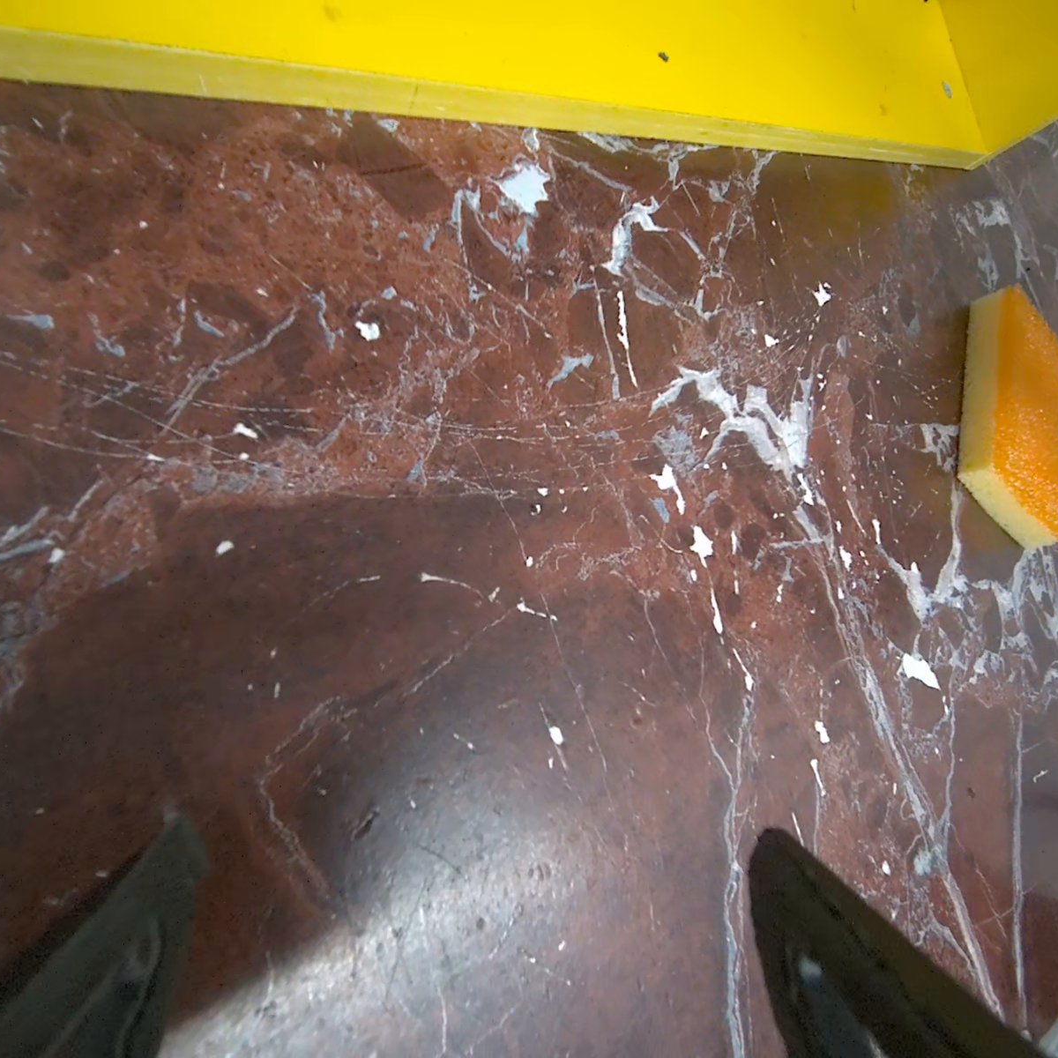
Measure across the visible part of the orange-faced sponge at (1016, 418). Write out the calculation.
Actual size: about 13.0 cm
Endpoints: (1013, 286), (1019, 542)
Size in the image = sqrt((1019 - 1013)^2 + (542 - 286)^2) = 256 px
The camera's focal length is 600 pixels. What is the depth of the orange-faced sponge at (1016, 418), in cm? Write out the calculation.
Depth = focal length * actual size / size in the image = 600 * 13.0 / 256 = 30.5 cm
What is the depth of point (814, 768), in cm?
21.1
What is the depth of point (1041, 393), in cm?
31.7
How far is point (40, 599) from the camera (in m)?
0.12
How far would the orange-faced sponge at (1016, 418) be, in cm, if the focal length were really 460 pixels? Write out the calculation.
Depth = focal length * actual size / size in the image = 460 * 13.0 / 256 = 23.4 cm
